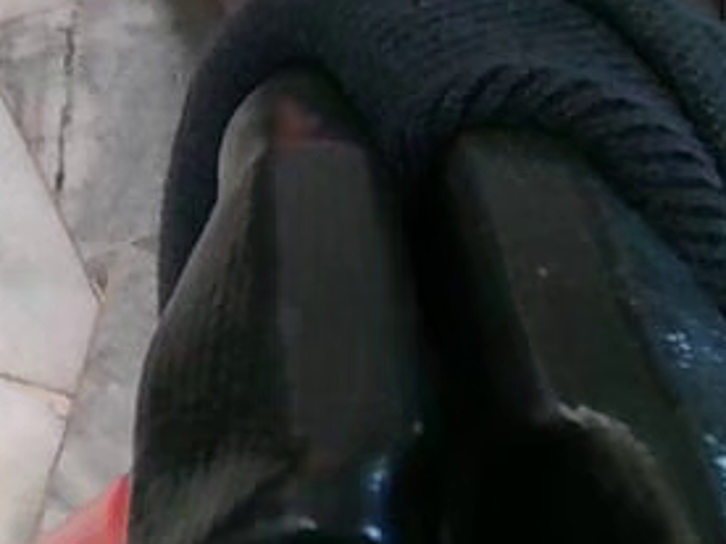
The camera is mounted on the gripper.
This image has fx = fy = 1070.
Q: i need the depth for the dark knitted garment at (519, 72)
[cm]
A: 7.7 centimeters.
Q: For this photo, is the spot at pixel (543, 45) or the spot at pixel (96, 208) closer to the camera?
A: The spot at pixel (543, 45).
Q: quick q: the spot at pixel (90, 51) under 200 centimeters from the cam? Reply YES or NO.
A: YES
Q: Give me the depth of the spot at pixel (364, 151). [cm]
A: Estimated at 7.5 centimeters.
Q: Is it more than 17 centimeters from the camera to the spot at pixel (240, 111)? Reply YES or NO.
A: NO
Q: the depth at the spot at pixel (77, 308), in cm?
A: Roughly 94.3 centimeters from the viewpoint.
